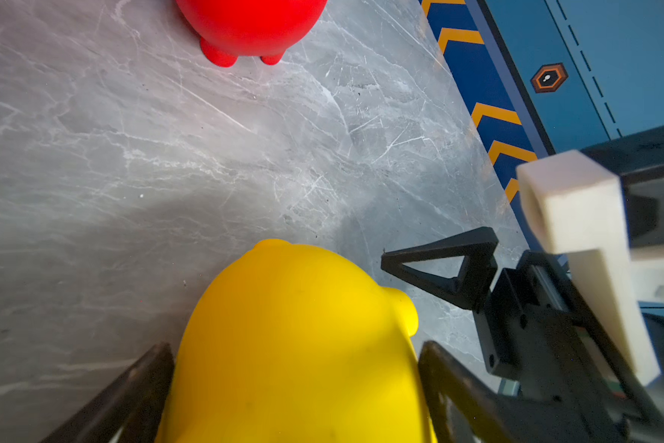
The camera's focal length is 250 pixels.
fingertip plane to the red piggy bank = 12.3 centimetres
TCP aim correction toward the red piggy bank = 3.2 centimetres to the left, 11.5 centimetres up
